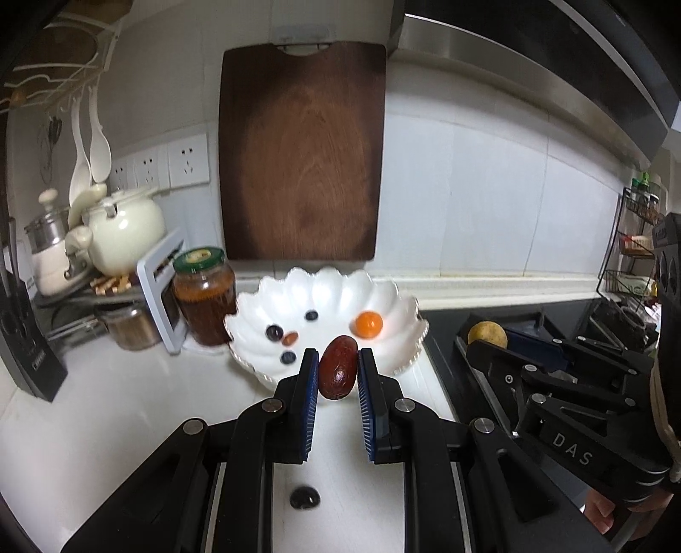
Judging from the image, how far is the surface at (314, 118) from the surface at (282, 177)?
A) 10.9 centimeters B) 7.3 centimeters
A) 10.9 centimeters
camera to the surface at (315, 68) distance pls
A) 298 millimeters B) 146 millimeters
A) 298 millimeters
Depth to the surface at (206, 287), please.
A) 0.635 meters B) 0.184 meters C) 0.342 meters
C) 0.342 meters
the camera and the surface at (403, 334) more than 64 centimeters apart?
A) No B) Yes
A) No
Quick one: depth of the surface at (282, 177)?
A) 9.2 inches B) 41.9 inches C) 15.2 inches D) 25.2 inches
C) 15.2 inches
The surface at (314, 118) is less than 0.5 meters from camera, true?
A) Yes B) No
A) Yes
